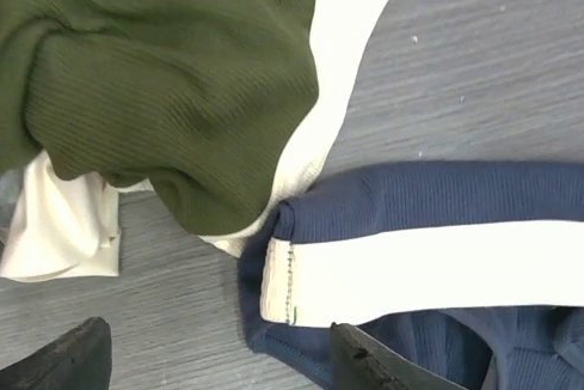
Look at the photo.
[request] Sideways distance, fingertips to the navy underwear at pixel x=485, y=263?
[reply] right by 4.5 in
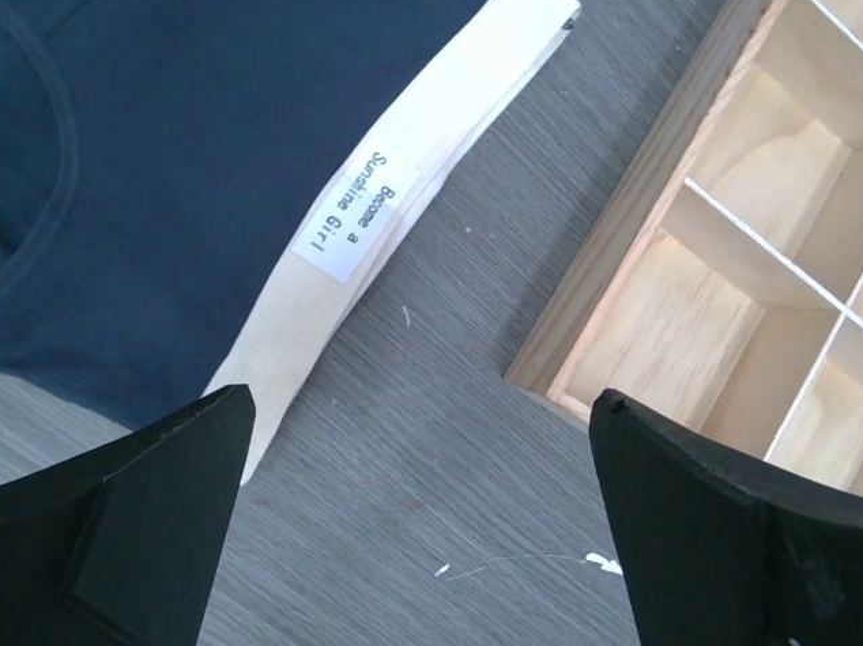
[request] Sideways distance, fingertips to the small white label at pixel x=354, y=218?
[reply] left by 1.1 in
